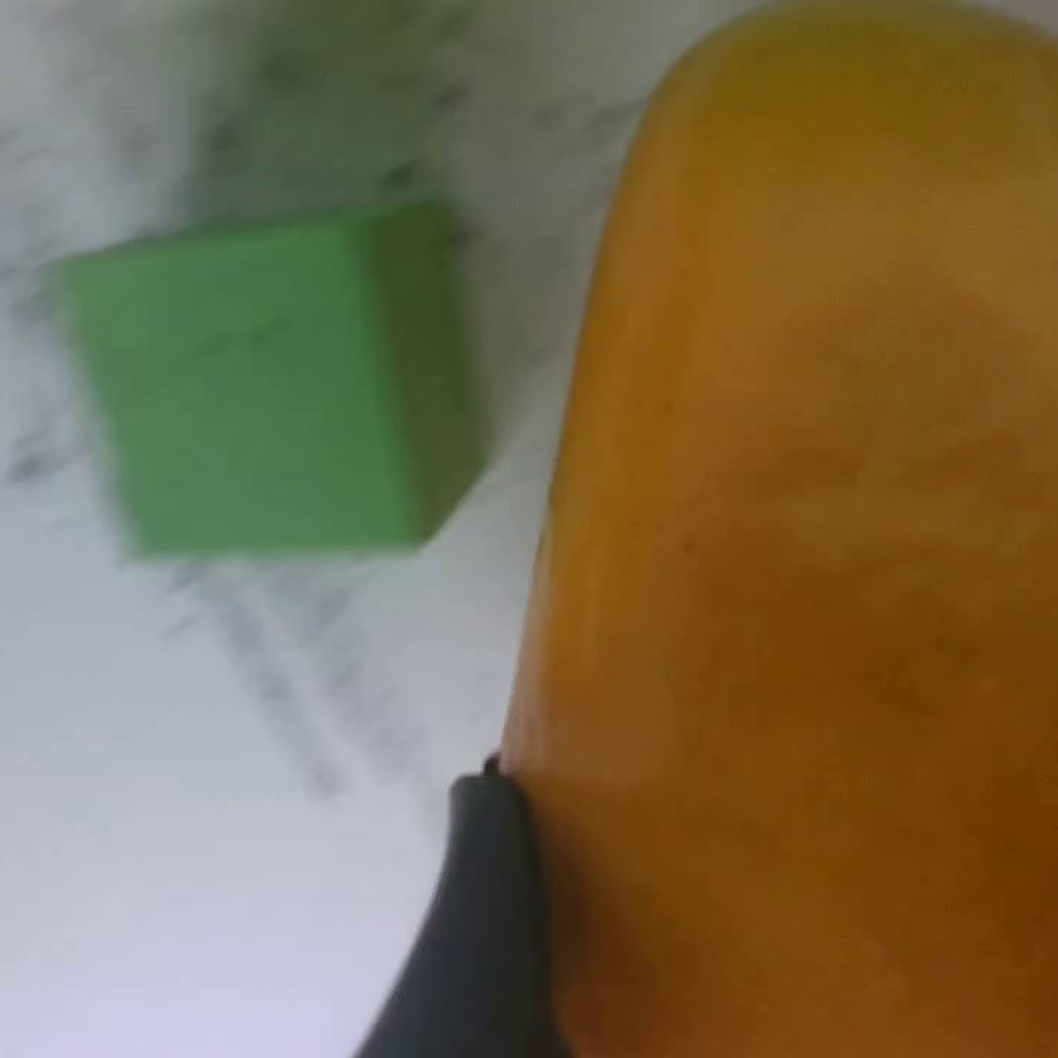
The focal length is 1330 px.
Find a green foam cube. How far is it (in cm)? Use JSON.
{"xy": [276, 381], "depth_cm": 13.4}
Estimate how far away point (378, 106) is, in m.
0.155
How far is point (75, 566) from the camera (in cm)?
19.4
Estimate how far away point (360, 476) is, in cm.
13.6
